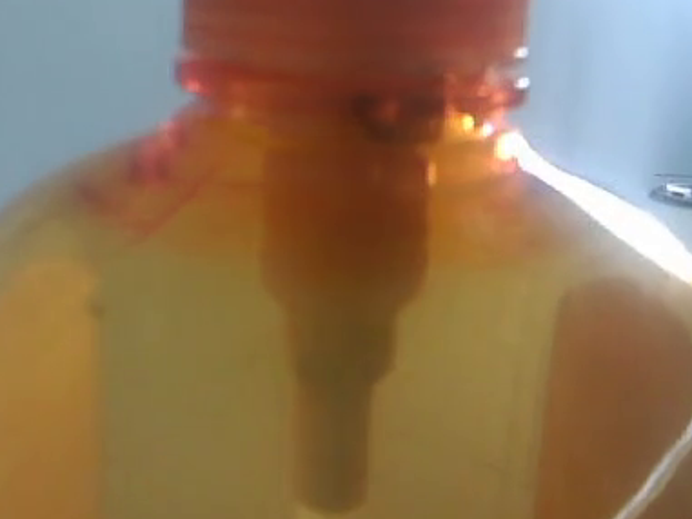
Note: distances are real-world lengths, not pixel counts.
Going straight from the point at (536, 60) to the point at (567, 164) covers 7.7 in.
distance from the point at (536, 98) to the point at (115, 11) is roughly 25.4 in
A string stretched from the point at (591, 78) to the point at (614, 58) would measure 3.0 in.
